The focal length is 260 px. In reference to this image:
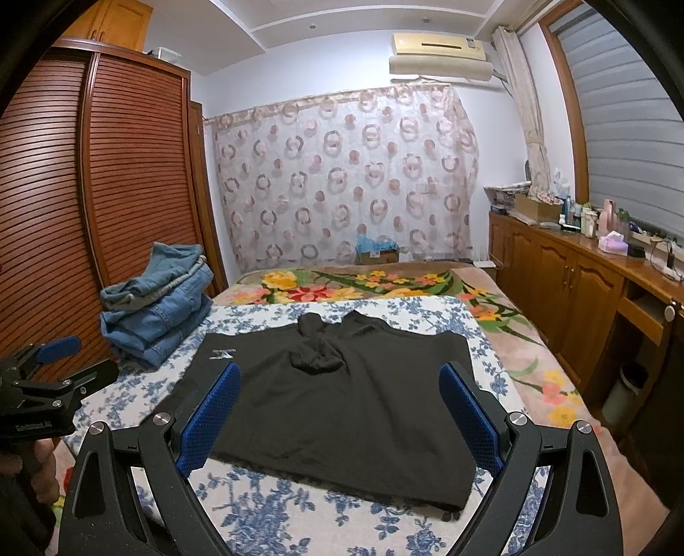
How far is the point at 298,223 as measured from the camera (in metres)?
2.224

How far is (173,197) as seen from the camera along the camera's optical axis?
1.147 m

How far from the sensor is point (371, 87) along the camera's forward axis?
5.629 feet

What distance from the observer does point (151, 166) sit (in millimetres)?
952

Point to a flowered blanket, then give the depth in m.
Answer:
(364, 285), 1.277 m

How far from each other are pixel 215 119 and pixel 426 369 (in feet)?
8.793

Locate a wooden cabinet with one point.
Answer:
(577, 282)

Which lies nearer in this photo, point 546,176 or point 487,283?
point 487,283

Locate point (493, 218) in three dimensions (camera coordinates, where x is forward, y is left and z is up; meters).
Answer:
(1.888, -1.286, 0.628)

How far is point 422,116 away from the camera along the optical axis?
1.751 meters

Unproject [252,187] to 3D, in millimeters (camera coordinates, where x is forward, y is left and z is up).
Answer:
(2155, 744, 941)

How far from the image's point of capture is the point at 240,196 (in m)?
2.198

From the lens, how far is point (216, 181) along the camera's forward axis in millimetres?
2161

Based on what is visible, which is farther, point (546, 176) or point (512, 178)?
point (512, 178)

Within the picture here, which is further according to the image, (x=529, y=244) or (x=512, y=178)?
(x=512, y=178)

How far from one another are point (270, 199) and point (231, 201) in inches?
15.74

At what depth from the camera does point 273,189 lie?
2.142m

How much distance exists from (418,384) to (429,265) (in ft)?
4.124

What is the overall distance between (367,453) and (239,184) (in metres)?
2.412
